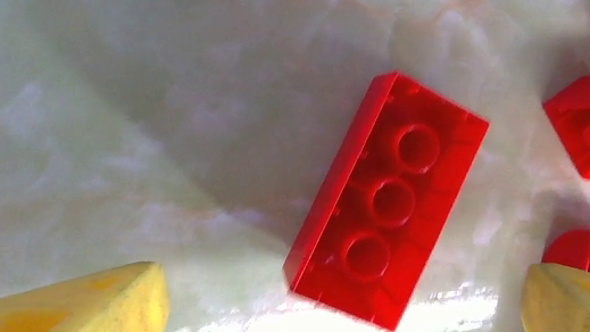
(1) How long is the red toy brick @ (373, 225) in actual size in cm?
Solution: Approx. 6.4cm
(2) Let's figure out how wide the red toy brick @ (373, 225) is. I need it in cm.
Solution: Approx. 3.6cm
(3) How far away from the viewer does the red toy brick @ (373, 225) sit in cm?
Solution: Approx. 12.3cm
